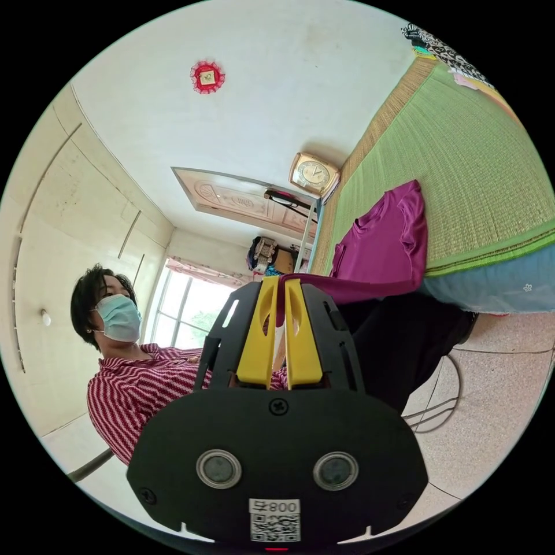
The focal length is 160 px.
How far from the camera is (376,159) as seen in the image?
578 mm

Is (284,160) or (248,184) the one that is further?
(248,184)

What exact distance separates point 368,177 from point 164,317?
4506mm

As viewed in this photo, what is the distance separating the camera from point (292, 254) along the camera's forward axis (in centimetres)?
295.8

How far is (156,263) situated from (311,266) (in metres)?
3.629

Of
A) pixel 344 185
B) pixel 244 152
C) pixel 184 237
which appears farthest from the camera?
pixel 184 237

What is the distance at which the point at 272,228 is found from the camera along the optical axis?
2.547m

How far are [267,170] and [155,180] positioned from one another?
182.4 cm

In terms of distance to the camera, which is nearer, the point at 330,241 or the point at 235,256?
the point at 330,241

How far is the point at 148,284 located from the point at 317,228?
12.376 feet

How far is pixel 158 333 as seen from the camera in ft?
10.862

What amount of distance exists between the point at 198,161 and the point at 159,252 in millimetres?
2655

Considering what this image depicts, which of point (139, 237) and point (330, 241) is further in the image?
point (139, 237)

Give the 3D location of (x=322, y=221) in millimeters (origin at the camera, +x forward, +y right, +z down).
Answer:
(1316, 375, -517)

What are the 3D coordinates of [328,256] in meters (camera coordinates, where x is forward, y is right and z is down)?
(0.989, 0.306, -0.152)

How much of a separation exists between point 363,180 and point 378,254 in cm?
51.7

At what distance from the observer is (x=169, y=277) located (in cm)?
346.8

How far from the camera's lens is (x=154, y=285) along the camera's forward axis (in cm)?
321.9

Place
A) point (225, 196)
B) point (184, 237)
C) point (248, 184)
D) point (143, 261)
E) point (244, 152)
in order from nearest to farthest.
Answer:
point (244, 152)
point (248, 184)
point (225, 196)
point (143, 261)
point (184, 237)

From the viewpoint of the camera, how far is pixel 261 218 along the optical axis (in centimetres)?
246.6

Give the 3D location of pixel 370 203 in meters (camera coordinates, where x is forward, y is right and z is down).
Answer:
(0.609, 0.408, -0.348)

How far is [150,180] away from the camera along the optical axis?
5.621 ft

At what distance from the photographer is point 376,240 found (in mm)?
508
